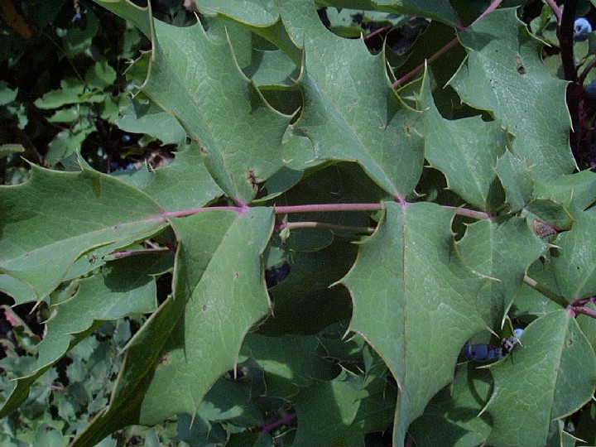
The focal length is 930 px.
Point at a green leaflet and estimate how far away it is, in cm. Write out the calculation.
Pixel: (415, 303)
Edge pixels: (403, 439), (410, 205)
Apparent span = sqrt((410 - 403)**2 + (439 - 205)**2) = 234 px
Physical span ~ 5.9 cm
Depth = focal length * physical span / apparent span = 930 * 5.9 / 234 = 23.4 cm
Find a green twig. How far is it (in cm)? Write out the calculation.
Pixel: (545, 291)
Edge pixels: (524, 278), (568, 305)
Apparent span = sqrt((568 - 524)**2 + (305 - 278)**2) = 52 px
Physical span ~ 1.5 cm
Depth = focal length * physical span / apparent span = 930 * 1.5 / 52 = 26.8 cm
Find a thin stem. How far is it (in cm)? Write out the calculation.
Pixel: (327, 208)
Edge pixels: (273, 209), (382, 206)
Apparent span = sqrt((382 - 273)**2 + (209 - 206)**2) = 109 px
Physical span ~ 2.9 cm
Depth = focal length * physical span / apparent span = 930 * 2.9 / 109 = 24.7 cm
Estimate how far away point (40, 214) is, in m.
0.239
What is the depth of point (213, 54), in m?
0.247
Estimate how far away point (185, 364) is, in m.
0.225
